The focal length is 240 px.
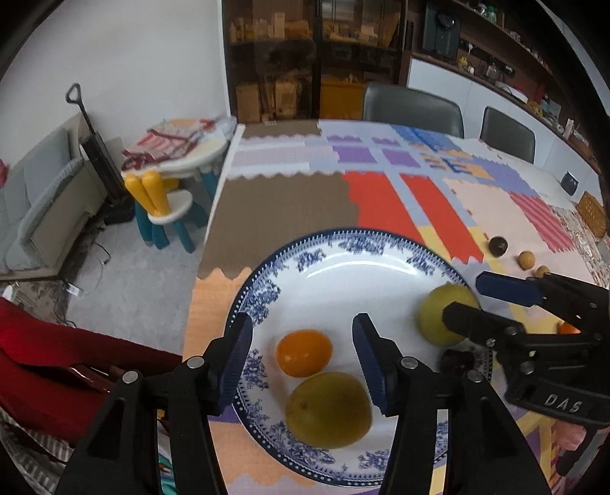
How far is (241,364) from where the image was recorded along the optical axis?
9.3 cm

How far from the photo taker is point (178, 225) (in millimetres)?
1082

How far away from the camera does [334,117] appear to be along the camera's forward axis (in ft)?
3.334

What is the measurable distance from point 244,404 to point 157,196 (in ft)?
3.442

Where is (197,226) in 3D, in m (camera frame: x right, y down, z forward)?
(-0.612, -0.192, 1.270)

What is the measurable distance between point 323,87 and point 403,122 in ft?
1.953

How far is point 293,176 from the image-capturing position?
12.25 inches

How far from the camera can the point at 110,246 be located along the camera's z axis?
120.1cm

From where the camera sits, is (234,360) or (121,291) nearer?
(234,360)

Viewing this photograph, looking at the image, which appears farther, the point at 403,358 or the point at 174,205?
the point at 174,205

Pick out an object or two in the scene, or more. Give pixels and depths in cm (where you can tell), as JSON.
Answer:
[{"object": "blue-and-white plate", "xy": [343, 238], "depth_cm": 21.9}, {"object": "round green-yellow fruit", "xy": [442, 316], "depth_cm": 12.7}, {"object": "small orange", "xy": [304, 352], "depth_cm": 13.3}, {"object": "red cushion", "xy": [57, 362]}, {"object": "yellow fruit", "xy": [328, 409], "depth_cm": 9.6}]

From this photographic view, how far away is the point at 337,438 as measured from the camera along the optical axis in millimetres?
92

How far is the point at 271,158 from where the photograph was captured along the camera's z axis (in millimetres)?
346

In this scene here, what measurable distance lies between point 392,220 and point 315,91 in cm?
98.9

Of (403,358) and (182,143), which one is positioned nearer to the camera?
(403,358)

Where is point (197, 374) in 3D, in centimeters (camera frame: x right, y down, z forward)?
(-3.6, 4.0, 6.8)

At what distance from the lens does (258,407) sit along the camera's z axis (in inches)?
4.93

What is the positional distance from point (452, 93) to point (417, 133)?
29.96 inches
